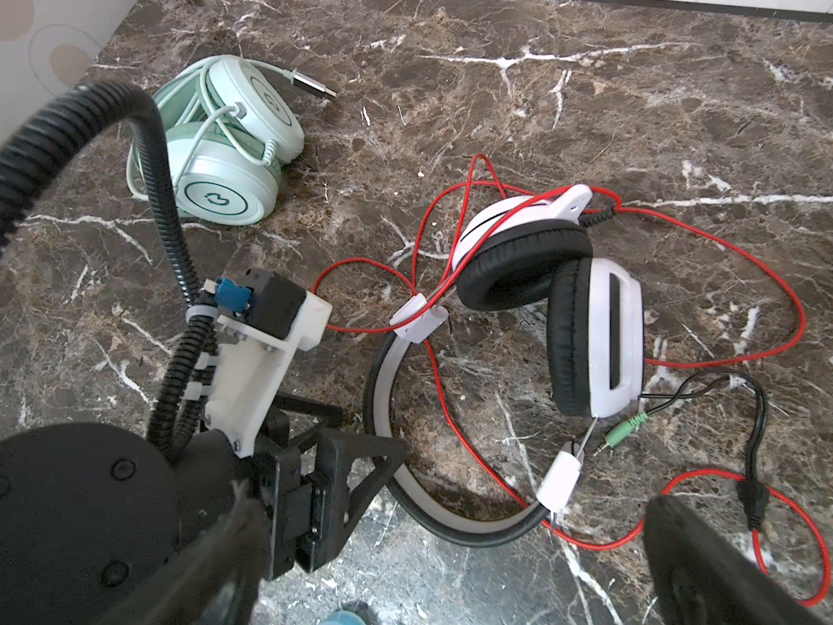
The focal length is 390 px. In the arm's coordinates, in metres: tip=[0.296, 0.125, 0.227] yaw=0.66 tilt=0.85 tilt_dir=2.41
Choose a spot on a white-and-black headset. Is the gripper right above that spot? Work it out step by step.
White-and-black headset: at (595, 324)
Where the gripper would land: (510, 475)
Offset right in the image ~ 0.058 m
Offset up in the image ~ 0.076 m
Image right, in the arm's axes = (cos(yaw), sin(yaw)) = (cos(0.66), sin(0.66)) = (0.790, 0.613)
Image up, in the arm's axes = (-sin(yaw), cos(yaw)) = (-0.613, 0.790)
Move = offset right * image right + offset up * image up = 0.058 * (0.790, 0.613) + 0.076 * (-0.613, 0.790) = (-0.001, 0.096) m
New position = tip + move = (0.296, 0.125) + (-0.001, 0.096) = (0.295, 0.221) m
Length of the move = sqrt((-0.001)**2 + 0.096**2) = 0.096 m
Lined up (within 0.02 m)? 0.096 >= 0.02, so no
